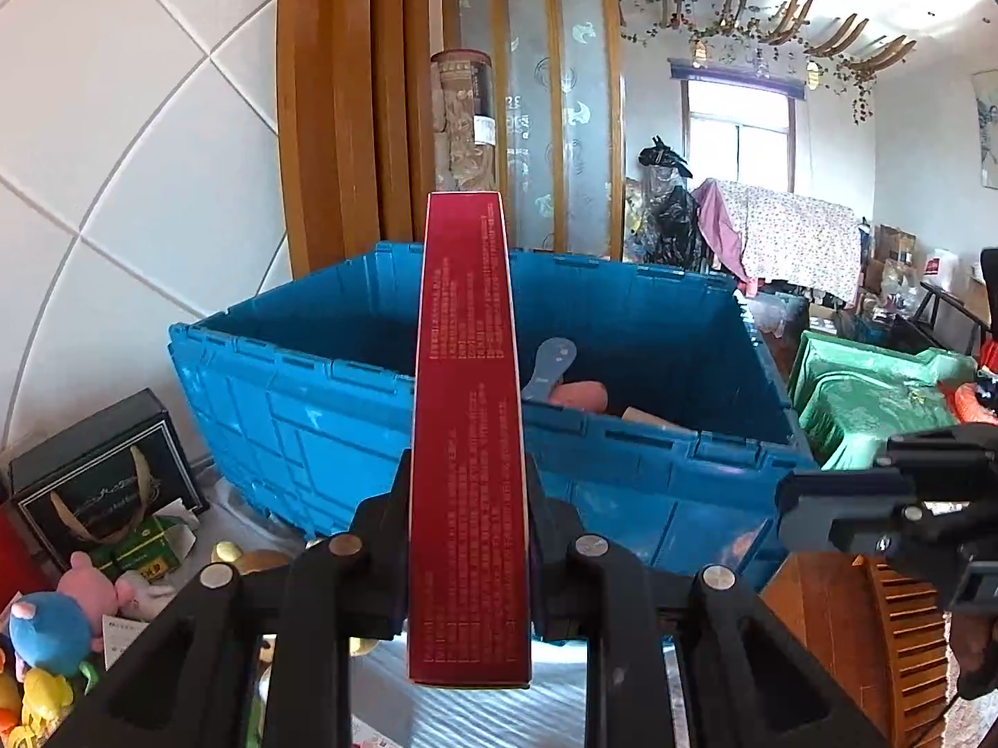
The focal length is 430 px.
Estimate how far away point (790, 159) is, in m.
3.004
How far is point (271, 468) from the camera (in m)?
0.359
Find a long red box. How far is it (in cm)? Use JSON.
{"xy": [467, 558], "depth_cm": 7.9}
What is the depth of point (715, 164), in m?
3.473
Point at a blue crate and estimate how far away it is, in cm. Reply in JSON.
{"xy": [298, 382], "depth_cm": 29.3}
